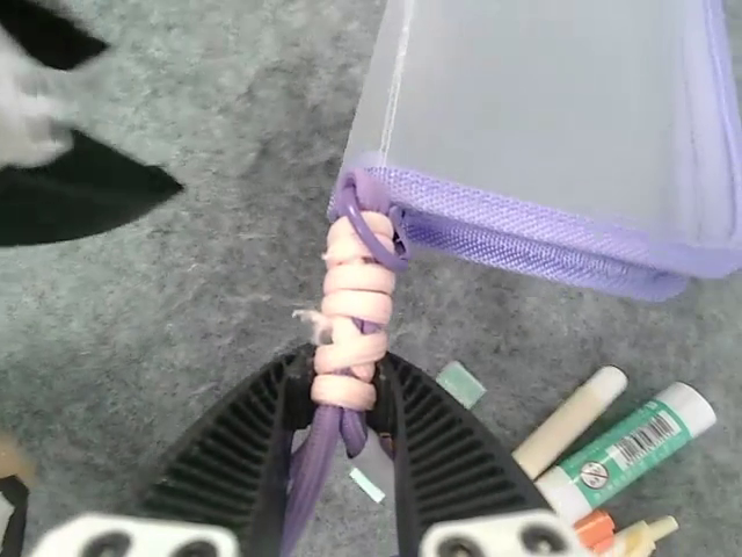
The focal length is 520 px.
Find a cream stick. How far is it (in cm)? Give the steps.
Pixel: (568, 424)
Opposite edges: (559, 407), (583, 431)
Size in pixels = √((583 - 559)² + (431 - 407)²) = 34 px
Real size ≈ 1.3 cm
Distance from the camera = focal length × real size / size in pixels = 520 × 1.3 / 34 = 19.9 cm
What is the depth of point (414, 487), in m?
0.09
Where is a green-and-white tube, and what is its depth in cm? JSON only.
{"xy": [626, 446], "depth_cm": 19.8}
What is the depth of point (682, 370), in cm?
21.9
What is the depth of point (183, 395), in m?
0.21
